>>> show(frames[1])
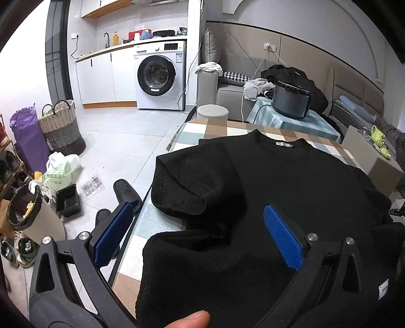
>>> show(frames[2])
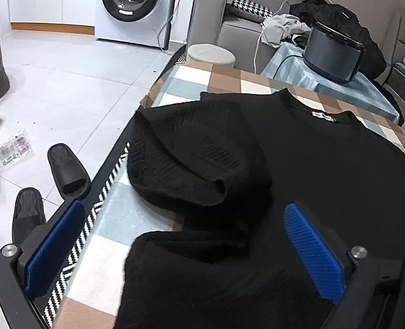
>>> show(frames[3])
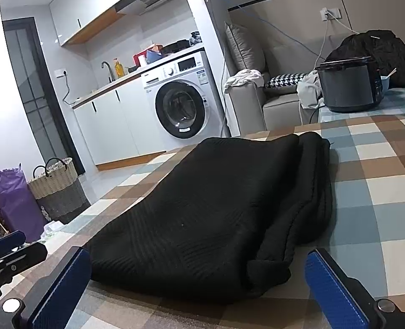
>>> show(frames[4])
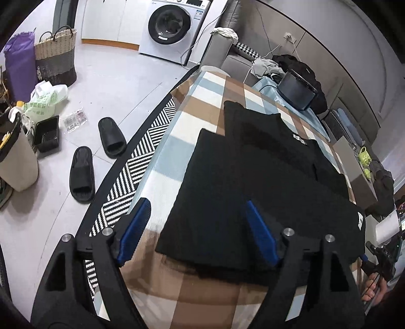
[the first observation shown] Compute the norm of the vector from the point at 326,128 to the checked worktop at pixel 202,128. They're about 120.8 centimeters apart.
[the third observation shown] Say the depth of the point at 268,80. Somewhere near 222.5 centimeters.
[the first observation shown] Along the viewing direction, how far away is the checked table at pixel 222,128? Somewhere near 57.9 centimeters.
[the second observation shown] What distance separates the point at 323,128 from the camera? It's roughly 47.8 centimeters from the lens.
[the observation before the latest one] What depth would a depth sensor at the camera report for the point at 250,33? Its depth is about 233.3 centimeters.
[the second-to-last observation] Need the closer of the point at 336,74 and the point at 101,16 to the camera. The closer one is the point at 336,74.
